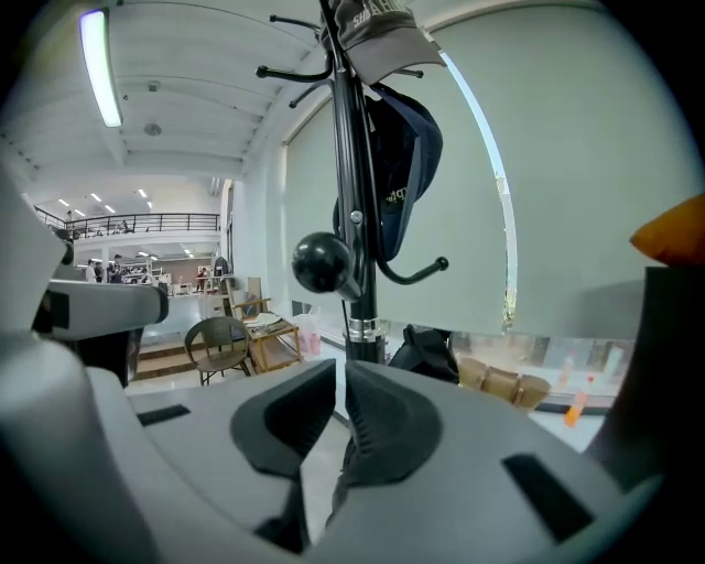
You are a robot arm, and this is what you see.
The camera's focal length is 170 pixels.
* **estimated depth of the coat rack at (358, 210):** 0.16 meters.
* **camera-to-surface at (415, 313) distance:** 0.77 meters.
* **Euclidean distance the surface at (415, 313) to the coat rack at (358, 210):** 0.73 meters.
